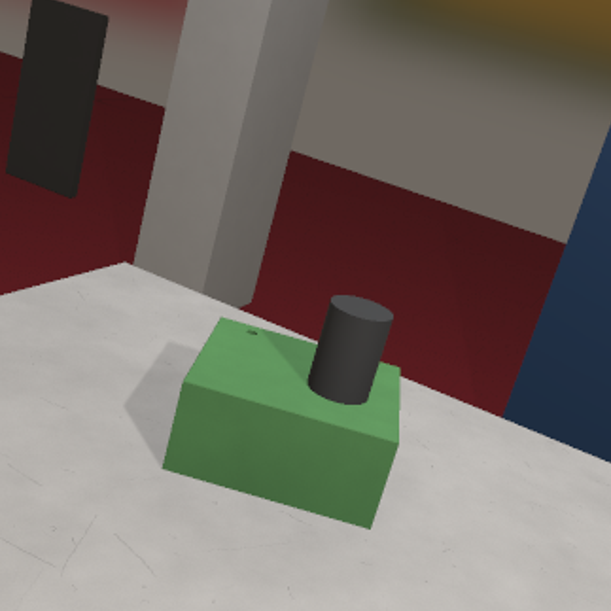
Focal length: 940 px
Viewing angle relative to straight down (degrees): 72
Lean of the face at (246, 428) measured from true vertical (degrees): 0
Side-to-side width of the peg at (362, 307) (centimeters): 3
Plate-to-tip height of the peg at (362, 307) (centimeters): 4
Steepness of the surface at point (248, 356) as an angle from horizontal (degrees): 0
